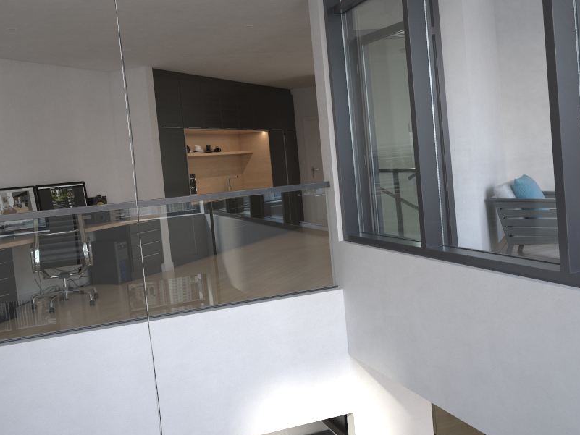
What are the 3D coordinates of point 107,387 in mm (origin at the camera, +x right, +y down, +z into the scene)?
(-1331, 1240, 4749)

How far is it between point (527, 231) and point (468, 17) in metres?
1.26

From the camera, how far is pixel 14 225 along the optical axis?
458cm

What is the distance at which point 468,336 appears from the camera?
371 cm

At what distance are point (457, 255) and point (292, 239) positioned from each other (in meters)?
1.78

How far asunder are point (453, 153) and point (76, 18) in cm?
357

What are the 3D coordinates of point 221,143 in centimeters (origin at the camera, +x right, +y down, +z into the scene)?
(-118, -128, 1110)

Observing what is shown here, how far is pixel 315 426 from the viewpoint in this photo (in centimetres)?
762

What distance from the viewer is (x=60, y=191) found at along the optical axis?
297 inches

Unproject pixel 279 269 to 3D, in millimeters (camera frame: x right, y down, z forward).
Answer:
(-82, 425, 5263)

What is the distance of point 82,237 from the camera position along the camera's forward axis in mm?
4734

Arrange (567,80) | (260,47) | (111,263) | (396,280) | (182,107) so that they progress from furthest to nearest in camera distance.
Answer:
1. (182,107)
2. (260,47)
3. (111,263)
4. (396,280)
5. (567,80)

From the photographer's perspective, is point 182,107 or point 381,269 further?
point 182,107

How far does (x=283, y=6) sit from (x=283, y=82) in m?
5.44

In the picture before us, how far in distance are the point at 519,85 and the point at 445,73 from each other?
0.67 metres

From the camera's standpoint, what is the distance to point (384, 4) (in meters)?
4.50

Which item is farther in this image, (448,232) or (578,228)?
(448,232)

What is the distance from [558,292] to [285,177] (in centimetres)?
915

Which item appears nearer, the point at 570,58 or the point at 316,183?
the point at 570,58

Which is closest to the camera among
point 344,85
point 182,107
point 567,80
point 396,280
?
point 567,80

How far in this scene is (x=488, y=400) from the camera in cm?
361

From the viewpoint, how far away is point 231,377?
5066mm

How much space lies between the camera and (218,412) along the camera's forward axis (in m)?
5.04
